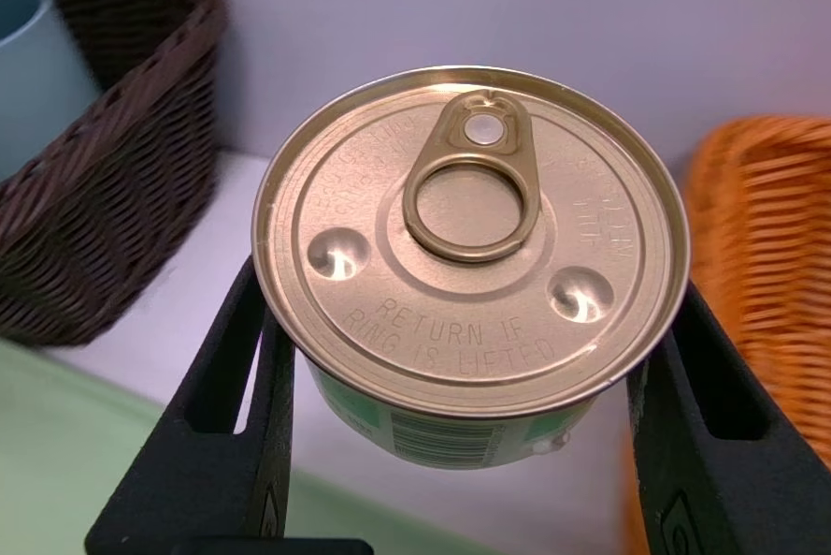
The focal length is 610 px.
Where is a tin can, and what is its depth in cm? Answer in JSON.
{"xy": [470, 261], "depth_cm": 9.2}
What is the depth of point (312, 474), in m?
0.233
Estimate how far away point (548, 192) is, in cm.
10.0
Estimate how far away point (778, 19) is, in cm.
20.7
